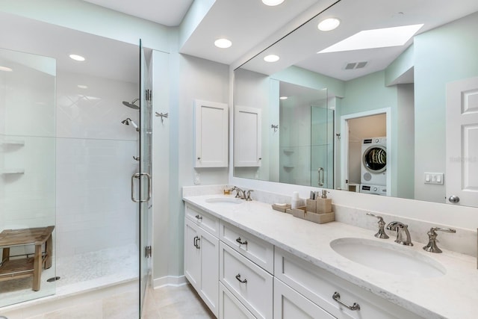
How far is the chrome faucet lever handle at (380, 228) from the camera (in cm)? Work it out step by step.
Opposite edges: (366, 213), (388, 238)
True size ~ 17.1 cm
Size in the image = sqrt((388 - 366)**2 + (238 - 213)**2) = 33 px
Focal length ~ 220 px
Distance = focal length * true size / size in the image = 220 * 17.1 / 33 = 114.0 cm
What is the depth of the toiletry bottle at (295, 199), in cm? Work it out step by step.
Opposite edges: (295, 191), (295, 208)
True size ~ 12.2 cm
Size in the image = 208 - 191 = 17 px
Distance = focal length * true size / size in the image = 220 * 12.2 / 17 = 157.9 cm
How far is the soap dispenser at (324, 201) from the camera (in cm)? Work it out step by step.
Opposite edges: (323, 189), (324, 213)
True size ~ 15.6 cm
Size in the image = sqrt((324 - 323)**2 + (213 - 189)**2) = 24 px
Distance = focal length * true size / size in the image = 220 * 15.6 / 24 = 143.0 cm
